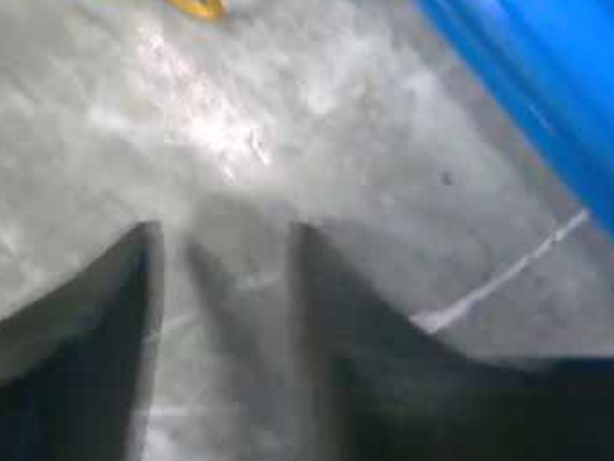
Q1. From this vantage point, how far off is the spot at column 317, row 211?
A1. Around 15.7 cm

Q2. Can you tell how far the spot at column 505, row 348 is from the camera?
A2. Around 15.6 cm

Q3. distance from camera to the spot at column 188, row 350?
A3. Around 16.8 cm

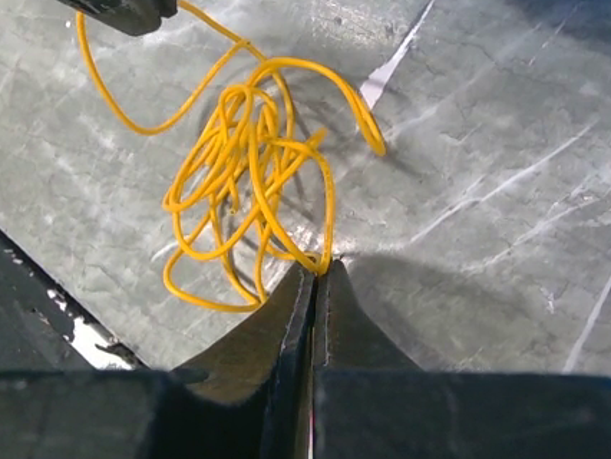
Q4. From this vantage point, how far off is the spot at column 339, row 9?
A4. Around 16.9 cm

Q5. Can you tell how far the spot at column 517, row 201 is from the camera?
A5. Around 14.5 cm

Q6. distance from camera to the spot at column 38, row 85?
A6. Around 21.9 cm

